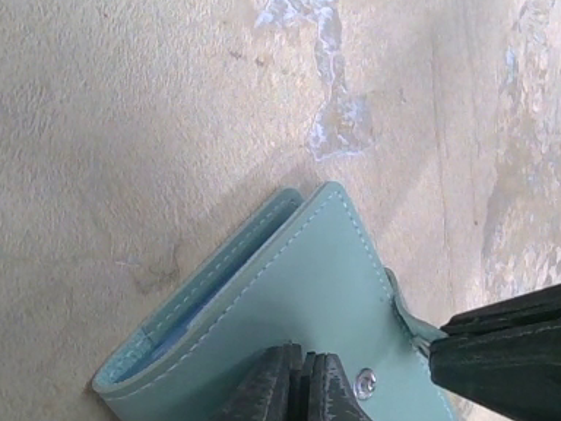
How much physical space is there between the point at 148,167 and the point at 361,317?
70 millimetres

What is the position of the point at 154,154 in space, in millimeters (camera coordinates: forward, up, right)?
(149, 13, -29)

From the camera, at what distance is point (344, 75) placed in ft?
0.64

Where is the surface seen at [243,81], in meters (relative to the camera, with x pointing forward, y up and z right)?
(0.168, 0.033, -0.009)

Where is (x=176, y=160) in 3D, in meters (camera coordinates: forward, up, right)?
(0.154, 0.012, -0.024)

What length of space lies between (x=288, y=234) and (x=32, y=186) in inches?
2.25

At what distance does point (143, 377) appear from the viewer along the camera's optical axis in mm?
130

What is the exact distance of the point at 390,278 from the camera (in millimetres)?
185

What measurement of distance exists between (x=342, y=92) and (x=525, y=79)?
0.415ft

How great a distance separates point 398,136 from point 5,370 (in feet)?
0.46

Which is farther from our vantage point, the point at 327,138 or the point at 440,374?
the point at 327,138

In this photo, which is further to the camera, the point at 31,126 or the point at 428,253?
the point at 428,253

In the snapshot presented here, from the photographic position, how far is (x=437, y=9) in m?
0.23

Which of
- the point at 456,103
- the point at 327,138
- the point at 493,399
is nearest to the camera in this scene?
the point at 493,399

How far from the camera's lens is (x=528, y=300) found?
14.8 centimetres

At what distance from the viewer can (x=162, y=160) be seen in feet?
0.49

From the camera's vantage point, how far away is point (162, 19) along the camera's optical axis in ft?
0.50

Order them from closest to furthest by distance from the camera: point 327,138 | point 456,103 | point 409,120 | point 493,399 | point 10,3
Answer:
point 10,3
point 493,399
point 327,138
point 409,120
point 456,103

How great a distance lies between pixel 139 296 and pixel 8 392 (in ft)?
0.11

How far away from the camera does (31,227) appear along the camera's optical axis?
0.13 metres

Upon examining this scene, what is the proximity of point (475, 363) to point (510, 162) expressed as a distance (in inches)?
5.74

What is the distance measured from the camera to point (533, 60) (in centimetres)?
28.5
